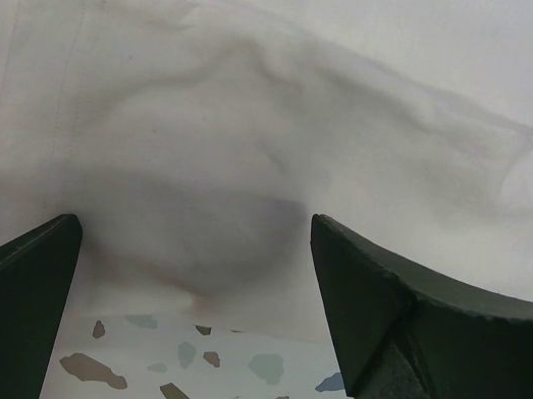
**Determine the axial distance between the fingertips and the white cloth @ (171, 114). Round it. Tell me briefly.**
The approach depth from the fingertips to the white cloth @ (171, 114) is about 3 centimetres.

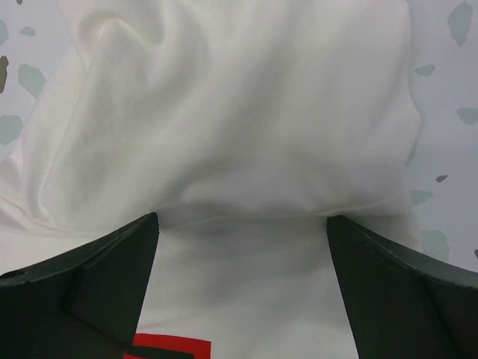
**Determine the axial distance between the fingertips and the white cloth @ (241, 120). Round it. Tell me briefly.**
The approach depth from the fingertips to the white cloth @ (241, 120) is about 3 centimetres.

